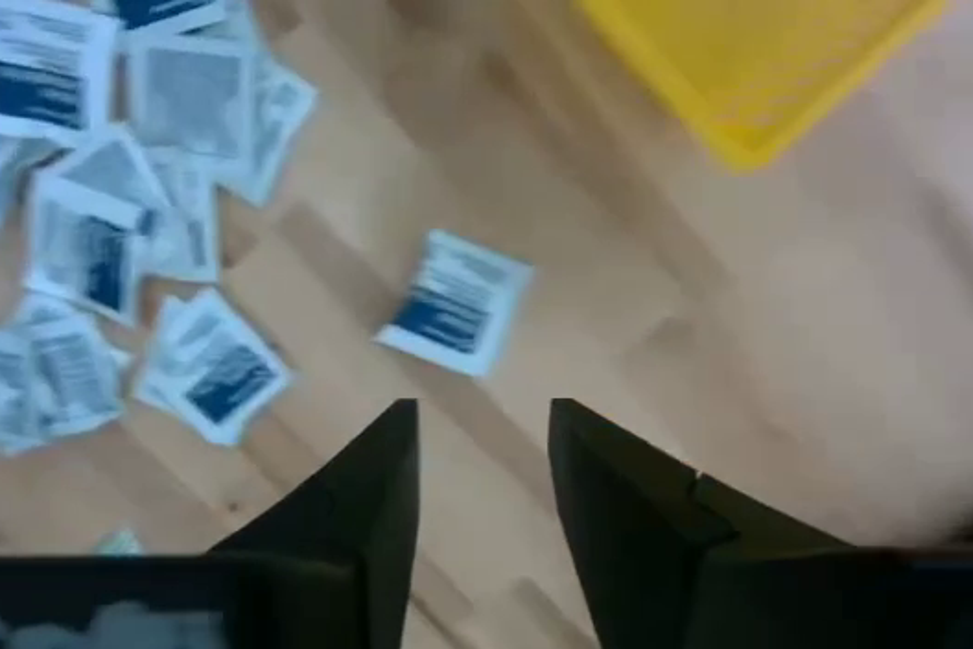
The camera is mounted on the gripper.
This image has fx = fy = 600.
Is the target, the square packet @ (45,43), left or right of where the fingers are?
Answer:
left
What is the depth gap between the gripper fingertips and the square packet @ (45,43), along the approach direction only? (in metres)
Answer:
0.141 metres
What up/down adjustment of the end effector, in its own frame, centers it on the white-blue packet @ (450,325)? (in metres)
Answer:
down: 0.028 metres
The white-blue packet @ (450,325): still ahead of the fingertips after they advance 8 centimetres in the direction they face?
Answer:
yes
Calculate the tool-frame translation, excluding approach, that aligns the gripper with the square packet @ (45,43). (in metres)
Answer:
left: 0.153 metres, up: 0.077 metres
